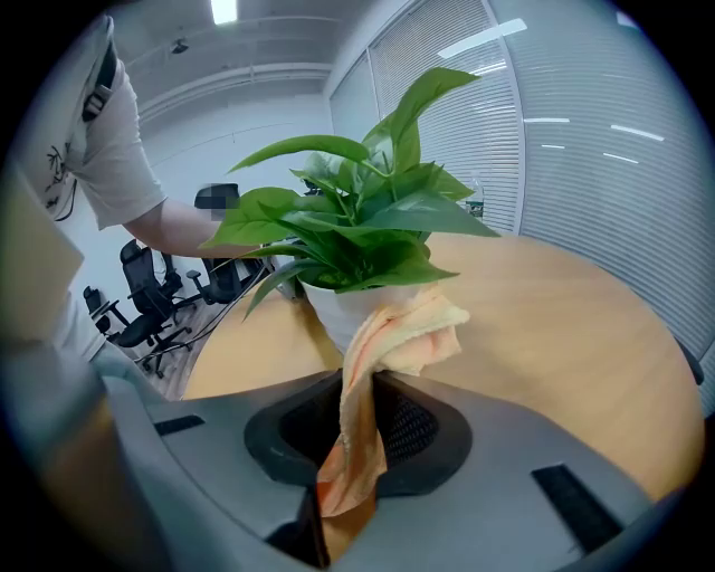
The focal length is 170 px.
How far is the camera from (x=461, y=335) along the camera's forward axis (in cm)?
18.5

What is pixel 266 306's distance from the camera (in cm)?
28.5

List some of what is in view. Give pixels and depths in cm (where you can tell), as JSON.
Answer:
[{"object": "peach-orange cloth", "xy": [380, 359]}, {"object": "pot", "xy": [336, 316], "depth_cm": 12.6}]

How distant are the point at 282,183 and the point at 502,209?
250.2cm

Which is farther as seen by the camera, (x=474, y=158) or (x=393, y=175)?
(x=474, y=158)

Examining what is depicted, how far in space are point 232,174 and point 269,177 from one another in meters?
0.54

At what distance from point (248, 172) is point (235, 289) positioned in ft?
6.18

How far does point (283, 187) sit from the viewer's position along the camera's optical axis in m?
2.06

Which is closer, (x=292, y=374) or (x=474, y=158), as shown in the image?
(x=292, y=374)

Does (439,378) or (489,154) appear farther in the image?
(489,154)

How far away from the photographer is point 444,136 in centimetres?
74.3

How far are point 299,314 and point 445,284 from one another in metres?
0.26

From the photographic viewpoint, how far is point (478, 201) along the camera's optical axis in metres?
0.49

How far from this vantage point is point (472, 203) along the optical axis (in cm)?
50.3

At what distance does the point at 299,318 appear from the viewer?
0.819ft

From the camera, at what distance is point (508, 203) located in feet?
1.98

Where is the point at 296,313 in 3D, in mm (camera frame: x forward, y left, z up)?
(263, 103, -45)

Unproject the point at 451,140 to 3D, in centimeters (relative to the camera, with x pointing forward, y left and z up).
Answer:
(71.5, -52.2, 83.0)
